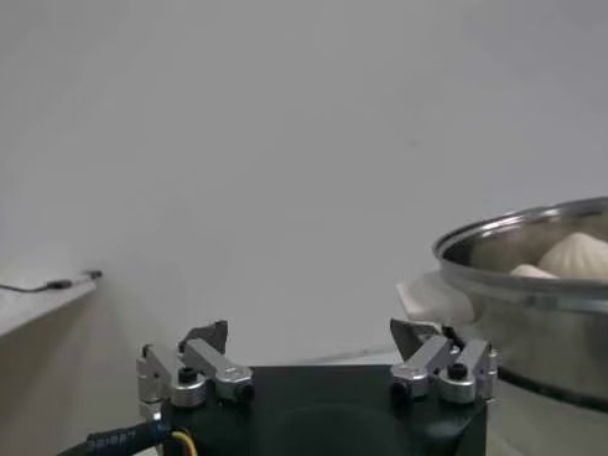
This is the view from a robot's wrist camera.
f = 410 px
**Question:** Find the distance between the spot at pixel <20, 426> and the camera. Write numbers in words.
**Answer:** Seventy centimetres.

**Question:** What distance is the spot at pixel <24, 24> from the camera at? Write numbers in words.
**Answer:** Sixty-three centimetres.

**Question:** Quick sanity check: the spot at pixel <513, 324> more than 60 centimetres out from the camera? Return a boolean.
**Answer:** False

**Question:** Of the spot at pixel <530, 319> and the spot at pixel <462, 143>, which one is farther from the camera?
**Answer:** The spot at pixel <462, 143>.

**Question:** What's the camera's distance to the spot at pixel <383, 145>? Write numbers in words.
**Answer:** Sixty-three centimetres.

